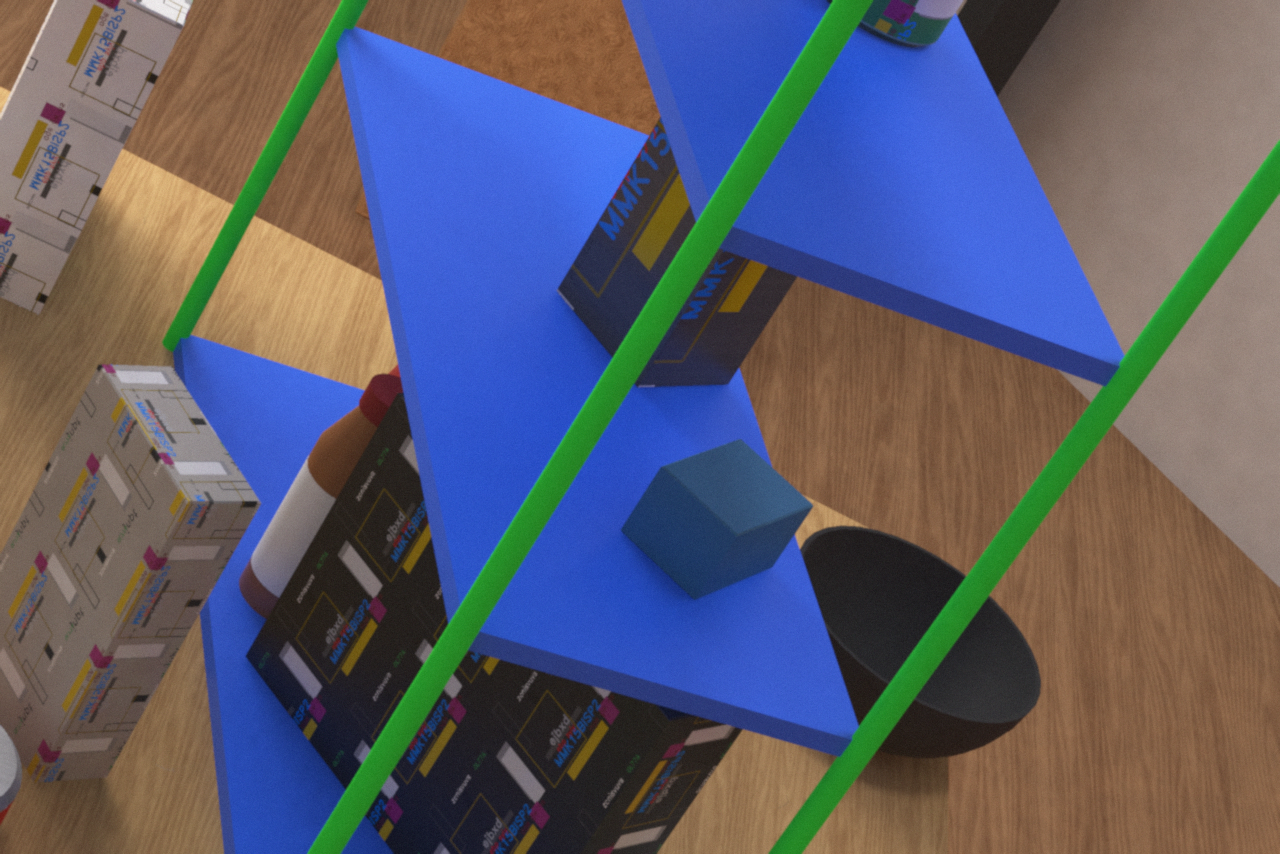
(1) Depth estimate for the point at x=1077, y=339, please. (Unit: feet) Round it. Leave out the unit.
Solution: 4
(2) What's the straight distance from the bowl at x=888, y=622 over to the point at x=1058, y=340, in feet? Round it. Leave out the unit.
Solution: 2
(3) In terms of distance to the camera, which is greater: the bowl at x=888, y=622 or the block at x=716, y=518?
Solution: bowl
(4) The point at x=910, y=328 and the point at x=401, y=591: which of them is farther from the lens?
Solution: point at x=910, y=328
